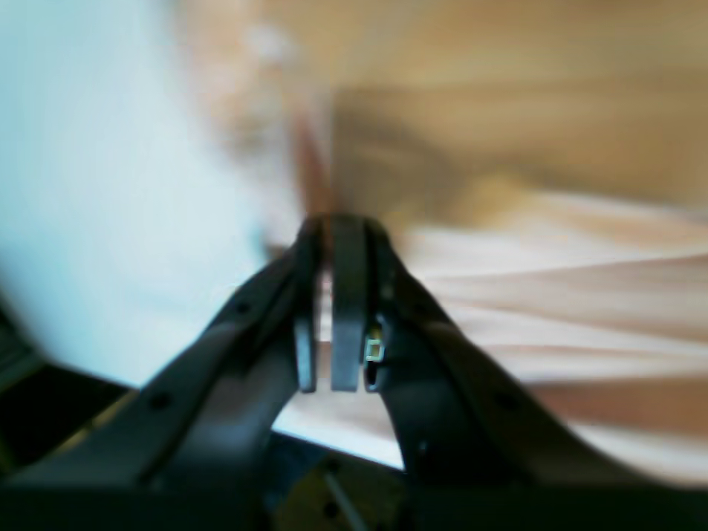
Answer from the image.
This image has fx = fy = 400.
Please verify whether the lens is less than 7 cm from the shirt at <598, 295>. No
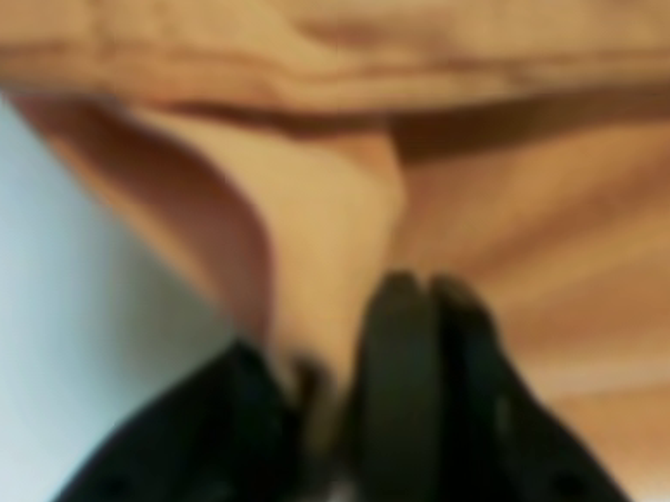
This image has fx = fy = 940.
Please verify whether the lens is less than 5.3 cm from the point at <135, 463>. No
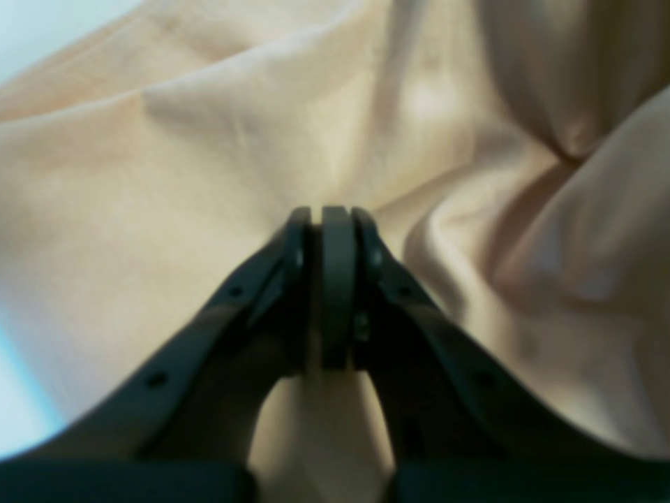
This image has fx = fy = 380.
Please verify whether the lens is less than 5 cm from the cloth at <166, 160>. No
